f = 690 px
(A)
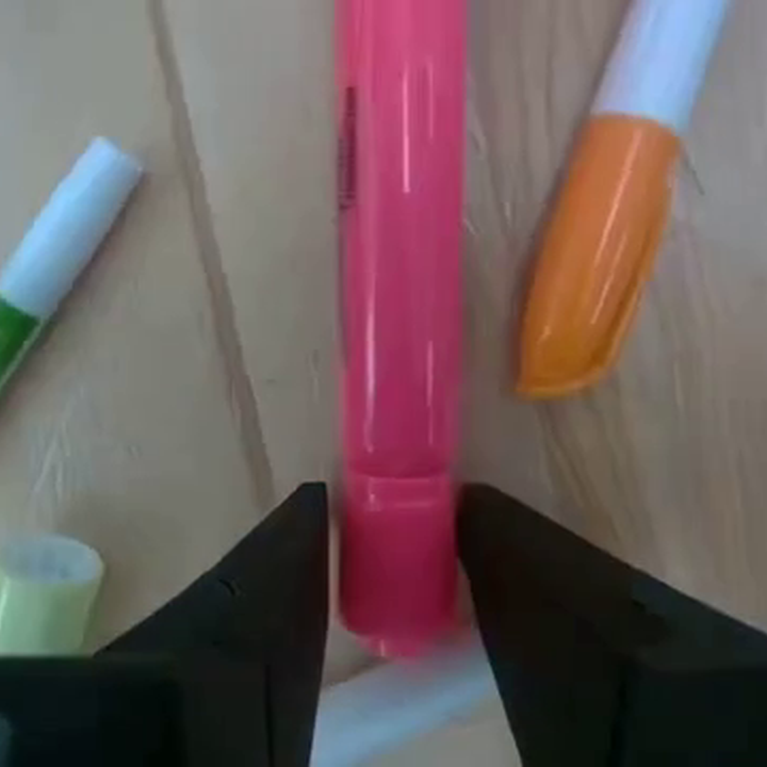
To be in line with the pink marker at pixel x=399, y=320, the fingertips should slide 2 millimeters left.
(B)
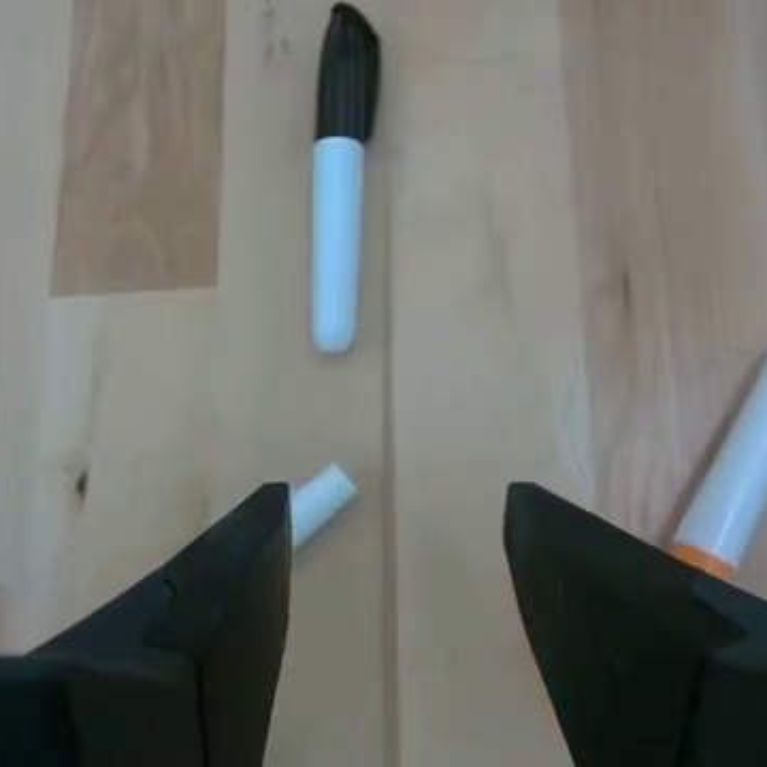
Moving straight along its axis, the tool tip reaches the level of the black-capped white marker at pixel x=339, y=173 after 74 millimeters.
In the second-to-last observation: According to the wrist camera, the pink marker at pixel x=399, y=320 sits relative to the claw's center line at 32 millimeters up.
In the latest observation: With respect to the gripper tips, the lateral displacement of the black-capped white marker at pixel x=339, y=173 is 9 millimeters left.
